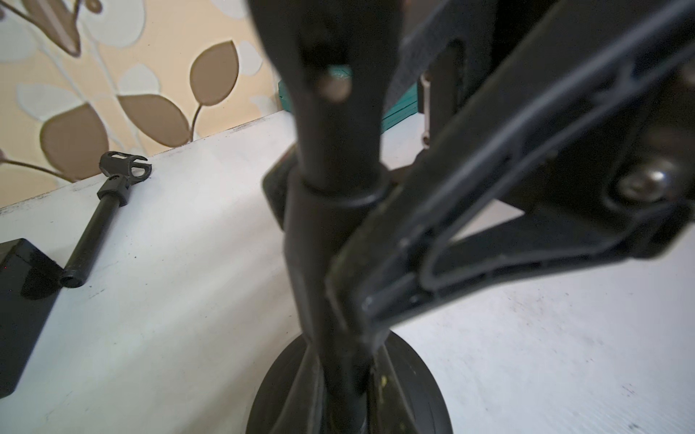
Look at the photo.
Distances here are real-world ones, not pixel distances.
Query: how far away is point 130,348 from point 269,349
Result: around 0.101 metres
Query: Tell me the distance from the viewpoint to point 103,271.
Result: around 0.225 metres
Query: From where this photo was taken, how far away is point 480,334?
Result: around 0.176 metres
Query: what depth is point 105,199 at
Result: around 0.273 metres
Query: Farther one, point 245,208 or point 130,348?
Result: point 245,208
